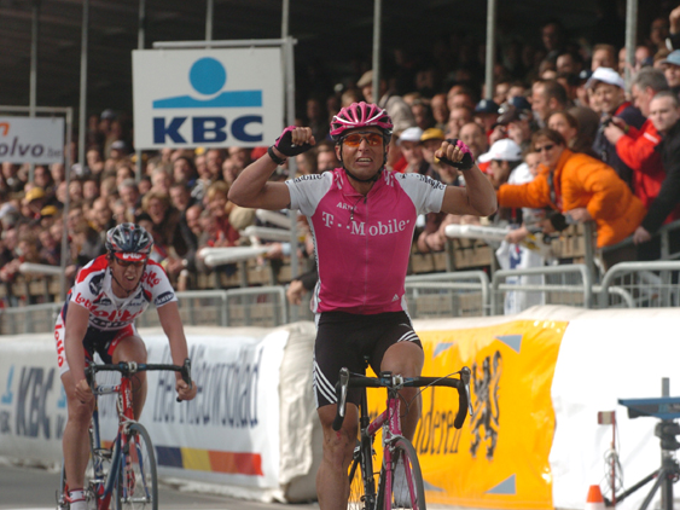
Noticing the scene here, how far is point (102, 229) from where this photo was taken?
3581cm

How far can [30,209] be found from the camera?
45.0 meters

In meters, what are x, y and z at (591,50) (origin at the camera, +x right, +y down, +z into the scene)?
(2.97, -2.42, 29.63)

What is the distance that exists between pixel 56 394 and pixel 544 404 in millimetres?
12026

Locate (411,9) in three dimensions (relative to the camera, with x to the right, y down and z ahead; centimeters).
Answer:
(119, -409, 4182)

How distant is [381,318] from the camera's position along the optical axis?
11640mm

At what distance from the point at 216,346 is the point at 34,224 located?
65.5ft

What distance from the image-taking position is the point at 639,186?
17.8 m

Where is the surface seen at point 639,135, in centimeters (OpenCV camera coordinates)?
(212, -84, 1780)

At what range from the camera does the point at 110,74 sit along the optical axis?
59.4m

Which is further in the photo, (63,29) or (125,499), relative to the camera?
(63,29)

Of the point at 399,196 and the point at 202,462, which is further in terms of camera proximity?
the point at 202,462

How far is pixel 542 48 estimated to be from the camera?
100 ft

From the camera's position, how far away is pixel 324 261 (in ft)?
37.9

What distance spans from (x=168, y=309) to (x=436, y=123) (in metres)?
11.2

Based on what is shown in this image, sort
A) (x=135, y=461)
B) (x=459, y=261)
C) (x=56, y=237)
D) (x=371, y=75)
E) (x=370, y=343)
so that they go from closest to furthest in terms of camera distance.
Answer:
1. (x=370, y=343)
2. (x=135, y=461)
3. (x=459, y=261)
4. (x=371, y=75)
5. (x=56, y=237)

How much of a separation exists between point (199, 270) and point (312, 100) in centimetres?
828

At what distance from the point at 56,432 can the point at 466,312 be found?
9.05 meters

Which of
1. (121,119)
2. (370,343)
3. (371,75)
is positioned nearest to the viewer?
(370,343)

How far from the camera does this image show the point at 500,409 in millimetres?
15781

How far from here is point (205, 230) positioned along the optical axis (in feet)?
93.8

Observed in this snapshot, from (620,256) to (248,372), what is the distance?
4.50m

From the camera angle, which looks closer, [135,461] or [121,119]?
[135,461]
